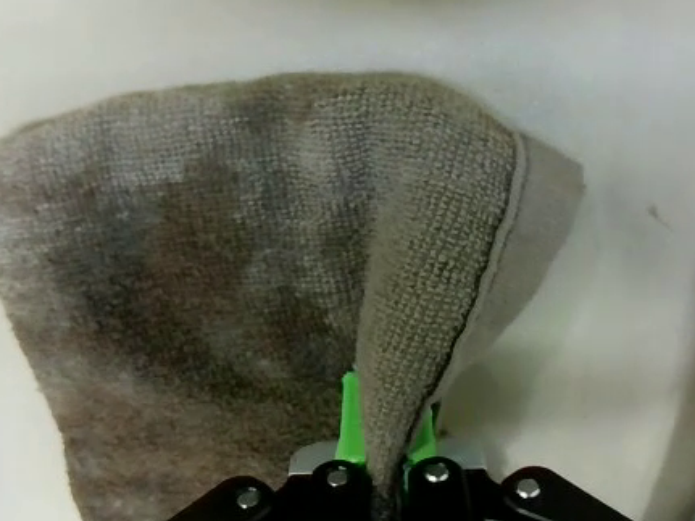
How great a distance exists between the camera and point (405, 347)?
11.9 cm

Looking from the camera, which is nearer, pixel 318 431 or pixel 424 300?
pixel 424 300

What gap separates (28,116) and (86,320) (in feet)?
0.193

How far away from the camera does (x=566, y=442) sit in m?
0.168

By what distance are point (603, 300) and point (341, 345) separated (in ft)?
0.237

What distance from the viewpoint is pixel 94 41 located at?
13.6cm

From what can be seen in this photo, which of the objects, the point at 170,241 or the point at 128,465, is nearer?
the point at 170,241

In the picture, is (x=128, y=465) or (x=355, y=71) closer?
(x=355, y=71)

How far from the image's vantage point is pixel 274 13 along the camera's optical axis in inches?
5.17

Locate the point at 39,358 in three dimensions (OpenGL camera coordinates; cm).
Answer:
(-8.6, -2.8, -14.8)

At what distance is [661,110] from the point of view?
5.18 inches

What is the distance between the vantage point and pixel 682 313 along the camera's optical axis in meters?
0.150

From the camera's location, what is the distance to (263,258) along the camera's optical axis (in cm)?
13.7

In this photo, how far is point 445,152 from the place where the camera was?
0.396 ft

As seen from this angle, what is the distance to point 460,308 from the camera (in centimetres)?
12.0

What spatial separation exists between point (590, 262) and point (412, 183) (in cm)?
5.9

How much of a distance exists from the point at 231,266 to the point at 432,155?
5.4 centimetres

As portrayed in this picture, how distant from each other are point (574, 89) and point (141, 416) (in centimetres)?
14.2

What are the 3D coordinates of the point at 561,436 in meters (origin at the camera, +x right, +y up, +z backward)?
(0.065, -0.054, -0.167)

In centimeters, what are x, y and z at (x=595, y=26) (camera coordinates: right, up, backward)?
(6.0, 5.6, -12.6)

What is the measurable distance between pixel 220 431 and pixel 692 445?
150 mm
